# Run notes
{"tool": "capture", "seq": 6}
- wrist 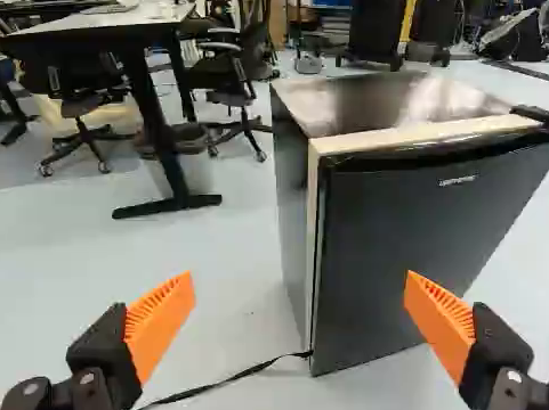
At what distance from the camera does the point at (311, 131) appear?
Approx. 0.45 metres.

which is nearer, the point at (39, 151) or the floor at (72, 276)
The floor at (72, 276).

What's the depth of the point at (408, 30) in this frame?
Approx. 4.07 metres.

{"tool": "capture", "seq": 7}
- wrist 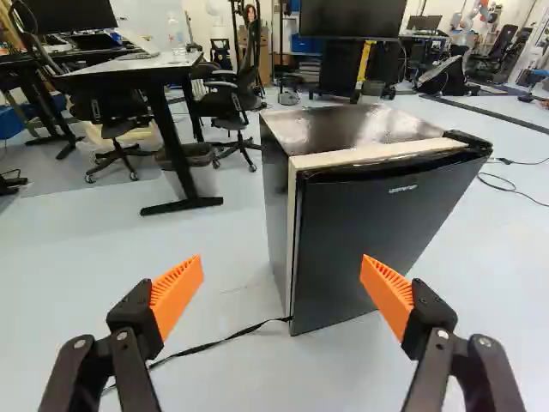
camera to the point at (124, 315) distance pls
Approx. 0.11 metres.

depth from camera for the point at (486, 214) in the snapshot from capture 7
Approx. 1.51 metres.

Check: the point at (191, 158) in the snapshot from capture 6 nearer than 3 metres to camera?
Yes.

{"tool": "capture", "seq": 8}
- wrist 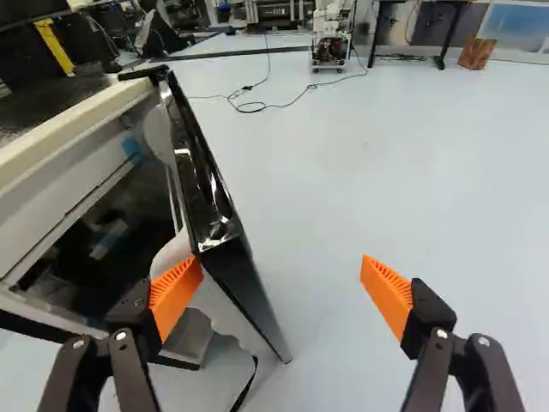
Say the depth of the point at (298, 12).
Approx. 4.61 metres.

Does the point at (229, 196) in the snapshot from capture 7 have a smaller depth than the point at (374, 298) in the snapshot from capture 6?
No.

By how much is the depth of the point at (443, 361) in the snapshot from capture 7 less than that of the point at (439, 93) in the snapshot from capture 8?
2.09 metres.

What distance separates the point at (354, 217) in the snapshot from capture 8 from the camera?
Approx. 1.16 metres.

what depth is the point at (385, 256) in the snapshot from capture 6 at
Approx. 0.52 metres.

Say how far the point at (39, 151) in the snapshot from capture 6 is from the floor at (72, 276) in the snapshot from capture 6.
Approx. 1.56 metres.

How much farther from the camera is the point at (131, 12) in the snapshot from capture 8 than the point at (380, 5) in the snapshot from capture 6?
1.18 metres.

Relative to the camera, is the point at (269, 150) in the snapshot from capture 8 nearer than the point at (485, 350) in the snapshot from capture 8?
No.

